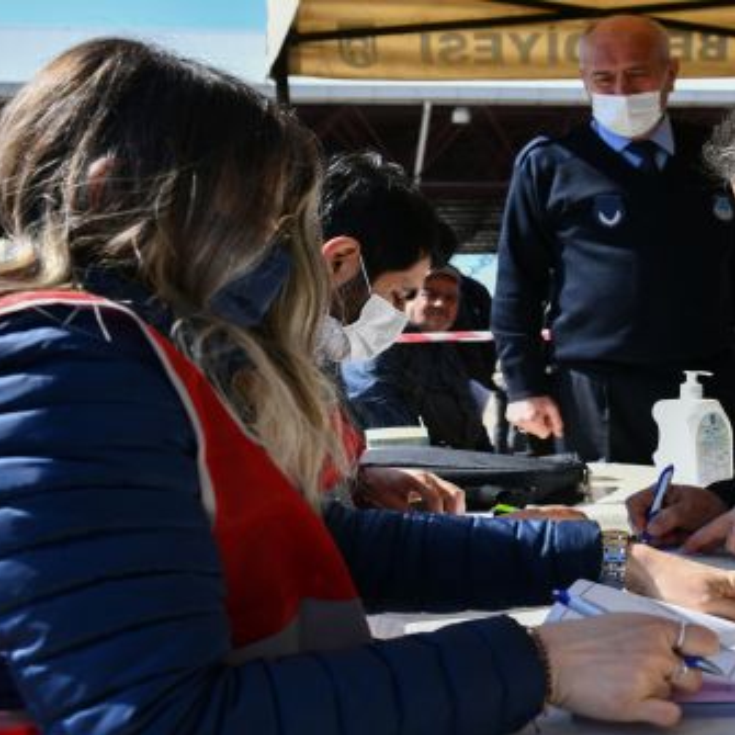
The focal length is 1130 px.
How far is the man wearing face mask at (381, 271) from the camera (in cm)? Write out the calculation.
Opposite edges: (365, 151), (368, 360)
Actual size ≈ 36.6 cm
Size in pixels = √((368 - 365)² + (360 - 151)²) = 209 px
Depth = focal length × actual size / size in pixels = 1130 × 36.6 / 209 = 197.9 cm
